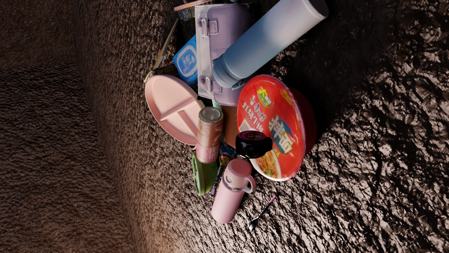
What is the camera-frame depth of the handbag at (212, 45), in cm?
67.5
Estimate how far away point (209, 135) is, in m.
0.758
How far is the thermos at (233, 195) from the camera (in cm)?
79.5
